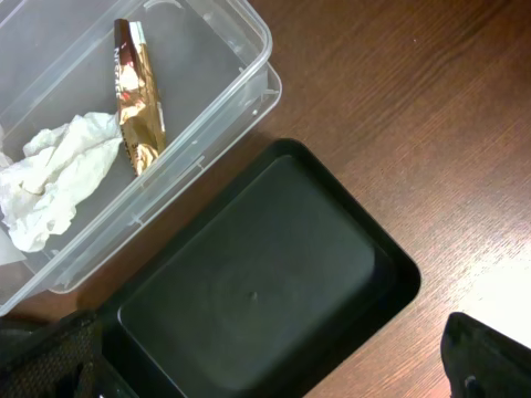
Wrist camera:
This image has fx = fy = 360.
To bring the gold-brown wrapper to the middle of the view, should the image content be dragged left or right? right
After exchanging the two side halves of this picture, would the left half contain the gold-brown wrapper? no
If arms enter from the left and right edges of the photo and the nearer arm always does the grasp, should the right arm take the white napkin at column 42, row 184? no
